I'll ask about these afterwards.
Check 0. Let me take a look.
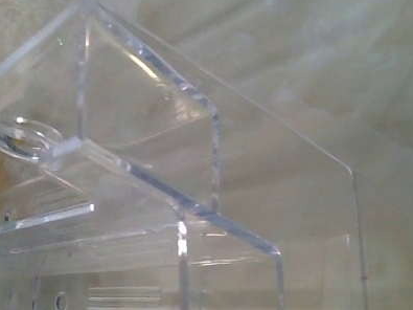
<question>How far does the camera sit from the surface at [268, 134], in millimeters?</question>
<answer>154 mm</answer>
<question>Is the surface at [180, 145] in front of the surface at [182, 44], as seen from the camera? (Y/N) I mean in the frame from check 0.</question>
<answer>Y</answer>
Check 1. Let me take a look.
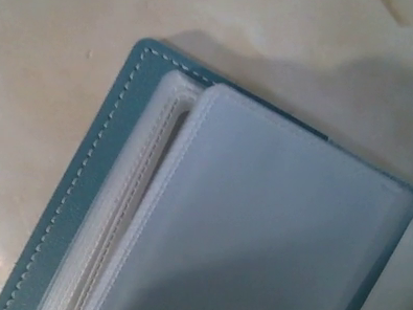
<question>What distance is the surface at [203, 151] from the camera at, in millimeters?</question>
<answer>103 mm</answer>
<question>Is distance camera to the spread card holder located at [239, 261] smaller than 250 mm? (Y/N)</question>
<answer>Y</answer>
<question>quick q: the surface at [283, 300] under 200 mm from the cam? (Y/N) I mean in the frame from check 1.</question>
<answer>Y</answer>
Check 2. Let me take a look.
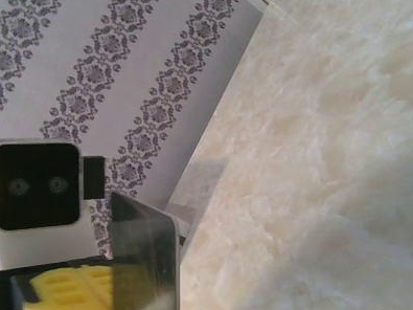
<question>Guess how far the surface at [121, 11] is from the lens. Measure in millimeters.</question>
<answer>713 mm</answer>
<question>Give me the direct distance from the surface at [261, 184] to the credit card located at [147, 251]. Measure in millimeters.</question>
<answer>409 mm</answer>
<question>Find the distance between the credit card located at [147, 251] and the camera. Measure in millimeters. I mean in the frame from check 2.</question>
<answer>97 mm</answer>
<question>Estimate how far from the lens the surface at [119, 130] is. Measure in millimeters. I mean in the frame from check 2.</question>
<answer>719 mm</answer>
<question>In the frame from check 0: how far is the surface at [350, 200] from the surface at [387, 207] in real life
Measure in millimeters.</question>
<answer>11 mm</answer>
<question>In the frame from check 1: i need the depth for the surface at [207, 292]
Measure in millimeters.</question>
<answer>102 mm</answer>
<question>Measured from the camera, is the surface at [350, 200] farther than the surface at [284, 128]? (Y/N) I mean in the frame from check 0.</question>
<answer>N</answer>
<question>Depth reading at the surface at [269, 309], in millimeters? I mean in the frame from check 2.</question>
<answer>380 mm</answer>
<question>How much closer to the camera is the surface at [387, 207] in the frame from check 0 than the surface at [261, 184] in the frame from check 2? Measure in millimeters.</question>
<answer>377 mm</answer>
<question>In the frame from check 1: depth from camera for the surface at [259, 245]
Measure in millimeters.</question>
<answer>104 mm</answer>
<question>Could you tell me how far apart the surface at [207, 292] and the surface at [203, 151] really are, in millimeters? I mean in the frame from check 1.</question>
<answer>36 mm</answer>
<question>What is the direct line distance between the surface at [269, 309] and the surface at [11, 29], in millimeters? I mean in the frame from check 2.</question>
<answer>561 mm</answer>
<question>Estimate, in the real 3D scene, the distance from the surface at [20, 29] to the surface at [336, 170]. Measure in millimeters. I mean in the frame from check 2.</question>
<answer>524 mm</answer>
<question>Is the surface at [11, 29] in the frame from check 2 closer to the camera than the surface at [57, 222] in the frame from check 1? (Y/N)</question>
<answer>N</answer>
